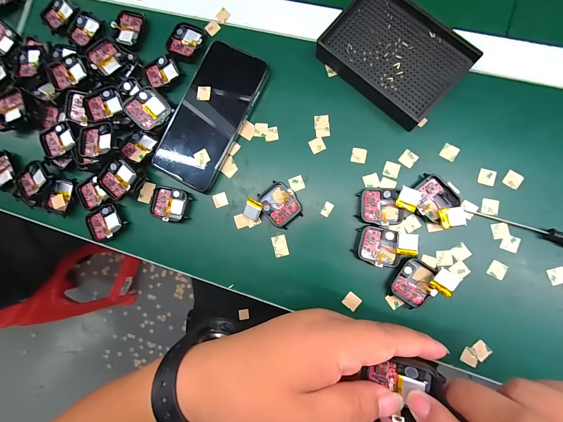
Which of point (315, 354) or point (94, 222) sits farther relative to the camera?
point (94, 222)

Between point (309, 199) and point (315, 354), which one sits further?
point (309, 199)

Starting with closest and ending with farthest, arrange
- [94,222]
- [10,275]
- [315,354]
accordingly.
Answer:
1. [315,354]
2. [94,222]
3. [10,275]

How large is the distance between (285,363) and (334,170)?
19.7 centimetres

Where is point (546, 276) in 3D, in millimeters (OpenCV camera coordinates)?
(258, 64, 243)

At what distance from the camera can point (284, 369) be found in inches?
5.35

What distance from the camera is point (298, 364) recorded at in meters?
0.137

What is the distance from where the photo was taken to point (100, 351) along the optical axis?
3.664 feet

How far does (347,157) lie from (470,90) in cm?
14.1

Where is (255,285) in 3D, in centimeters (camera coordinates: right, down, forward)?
(-2.9, 8.4, 27.9)

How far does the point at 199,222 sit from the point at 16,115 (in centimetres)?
26.0

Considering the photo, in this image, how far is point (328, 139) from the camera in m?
0.278

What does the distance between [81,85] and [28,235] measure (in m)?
0.485

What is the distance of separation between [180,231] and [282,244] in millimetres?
121

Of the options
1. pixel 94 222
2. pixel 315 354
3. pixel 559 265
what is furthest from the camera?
pixel 94 222

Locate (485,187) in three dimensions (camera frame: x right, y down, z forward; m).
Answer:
(0.207, -0.024, 0.254)

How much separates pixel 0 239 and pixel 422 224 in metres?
0.813

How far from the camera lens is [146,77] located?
30.2 centimetres

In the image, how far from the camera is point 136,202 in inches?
11.96

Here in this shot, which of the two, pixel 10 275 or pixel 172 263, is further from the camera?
pixel 10 275

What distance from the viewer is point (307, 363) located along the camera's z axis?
0.138m

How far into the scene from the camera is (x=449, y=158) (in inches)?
10.23

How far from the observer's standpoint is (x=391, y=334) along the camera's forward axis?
0.152m
